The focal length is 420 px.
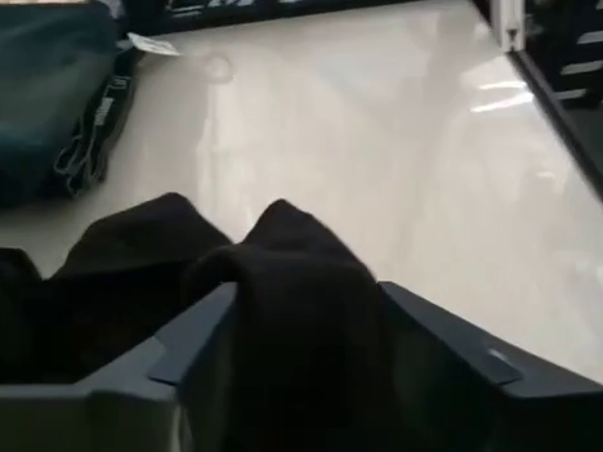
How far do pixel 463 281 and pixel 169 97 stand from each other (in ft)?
1.03

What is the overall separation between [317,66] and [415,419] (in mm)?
392

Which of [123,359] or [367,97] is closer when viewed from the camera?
[123,359]

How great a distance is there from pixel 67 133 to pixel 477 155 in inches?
12.52

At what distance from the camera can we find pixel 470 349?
0.234ft

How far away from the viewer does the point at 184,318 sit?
8.1cm

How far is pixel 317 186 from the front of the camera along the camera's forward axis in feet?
1.09

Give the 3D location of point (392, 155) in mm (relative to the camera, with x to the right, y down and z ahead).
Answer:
(73, -58, 347)

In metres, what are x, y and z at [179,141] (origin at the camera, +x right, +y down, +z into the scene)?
(-0.111, -0.077, 0.369)

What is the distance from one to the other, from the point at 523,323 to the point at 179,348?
0.814 ft

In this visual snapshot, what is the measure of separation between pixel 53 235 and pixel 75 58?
0.535 ft

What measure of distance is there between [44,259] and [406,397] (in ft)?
0.99

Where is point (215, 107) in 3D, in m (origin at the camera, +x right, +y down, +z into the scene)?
(-0.082, -0.113, 0.393)

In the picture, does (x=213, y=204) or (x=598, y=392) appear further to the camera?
(x=213, y=204)

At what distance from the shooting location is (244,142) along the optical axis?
1.196 ft

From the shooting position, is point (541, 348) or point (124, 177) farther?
point (124, 177)

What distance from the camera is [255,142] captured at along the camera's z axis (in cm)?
36.4

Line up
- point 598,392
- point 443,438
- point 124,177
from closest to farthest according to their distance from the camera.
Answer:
point 598,392 < point 443,438 < point 124,177

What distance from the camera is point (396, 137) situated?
1.178 feet

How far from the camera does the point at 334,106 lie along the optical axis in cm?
38.6

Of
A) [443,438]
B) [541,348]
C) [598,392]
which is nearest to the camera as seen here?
[598,392]

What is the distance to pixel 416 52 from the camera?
42.4 cm

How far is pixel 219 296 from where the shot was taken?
3.69 inches
